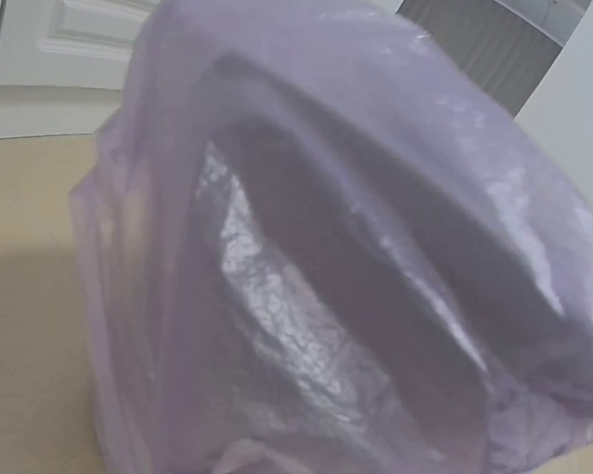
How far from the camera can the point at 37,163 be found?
1.262ft

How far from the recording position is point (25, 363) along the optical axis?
0.654 ft

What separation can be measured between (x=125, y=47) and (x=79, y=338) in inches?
16.44

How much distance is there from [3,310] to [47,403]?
0.088 meters

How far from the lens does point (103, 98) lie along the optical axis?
0.490 metres

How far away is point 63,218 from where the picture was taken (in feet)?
1.110

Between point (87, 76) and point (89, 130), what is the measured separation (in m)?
0.096

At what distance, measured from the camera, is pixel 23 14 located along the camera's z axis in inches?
12.21

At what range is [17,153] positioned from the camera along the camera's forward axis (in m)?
0.378

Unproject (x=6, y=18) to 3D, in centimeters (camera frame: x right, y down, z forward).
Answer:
(-29.0, -25.8, 29.6)

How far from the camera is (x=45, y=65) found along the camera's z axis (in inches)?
14.64

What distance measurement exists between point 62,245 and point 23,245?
0.039 meters

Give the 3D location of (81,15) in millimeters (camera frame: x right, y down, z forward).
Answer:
(-240, -285, 373)

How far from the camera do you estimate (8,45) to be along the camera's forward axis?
1.038 feet

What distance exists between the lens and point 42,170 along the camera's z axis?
38.0 cm

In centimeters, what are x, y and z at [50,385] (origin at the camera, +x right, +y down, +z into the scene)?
(-16.5, 10.0, 20.0)
